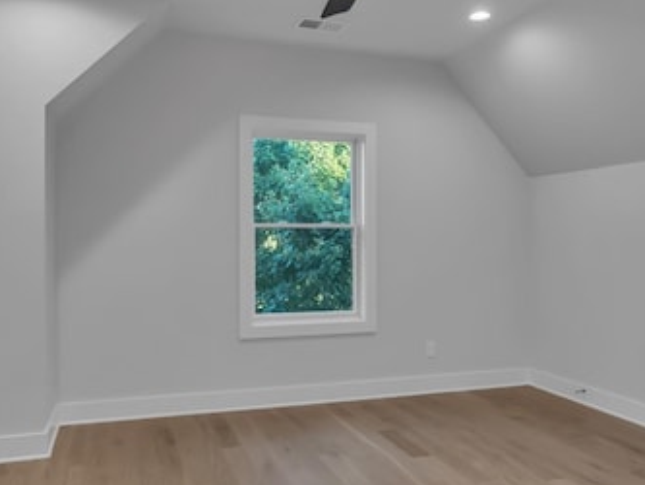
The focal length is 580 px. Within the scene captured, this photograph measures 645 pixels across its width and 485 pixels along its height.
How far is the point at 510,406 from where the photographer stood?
4293mm

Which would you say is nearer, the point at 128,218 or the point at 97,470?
the point at 97,470

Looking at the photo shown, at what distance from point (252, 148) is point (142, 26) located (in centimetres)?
116

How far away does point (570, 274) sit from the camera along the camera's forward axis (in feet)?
15.0

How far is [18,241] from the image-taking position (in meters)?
3.19

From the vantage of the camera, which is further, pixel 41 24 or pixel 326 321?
pixel 326 321

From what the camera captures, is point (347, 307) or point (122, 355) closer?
point (122, 355)

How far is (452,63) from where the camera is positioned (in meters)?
4.64

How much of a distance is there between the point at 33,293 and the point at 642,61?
369 cm

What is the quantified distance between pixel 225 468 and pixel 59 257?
5.83ft

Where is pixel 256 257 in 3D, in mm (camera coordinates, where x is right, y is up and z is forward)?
(-499, -108, 4354)

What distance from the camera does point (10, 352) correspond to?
3.19 meters

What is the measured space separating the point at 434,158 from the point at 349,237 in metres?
0.95

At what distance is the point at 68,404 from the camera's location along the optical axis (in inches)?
149

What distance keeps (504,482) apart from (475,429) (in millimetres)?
804

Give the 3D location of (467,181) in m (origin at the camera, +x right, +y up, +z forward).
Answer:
(1.19, 0.50, 4.82)

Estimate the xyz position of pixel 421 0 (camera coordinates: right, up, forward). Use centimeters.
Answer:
(59, 145, 352)

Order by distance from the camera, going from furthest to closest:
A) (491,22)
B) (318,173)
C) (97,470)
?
(318,173), (491,22), (97,470)

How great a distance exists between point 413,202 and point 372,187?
0.37m

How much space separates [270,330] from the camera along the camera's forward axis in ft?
14.0

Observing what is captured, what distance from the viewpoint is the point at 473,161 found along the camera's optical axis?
15.9 feet

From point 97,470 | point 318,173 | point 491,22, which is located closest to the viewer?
point 97,470

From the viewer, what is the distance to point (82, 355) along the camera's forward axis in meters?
3.82
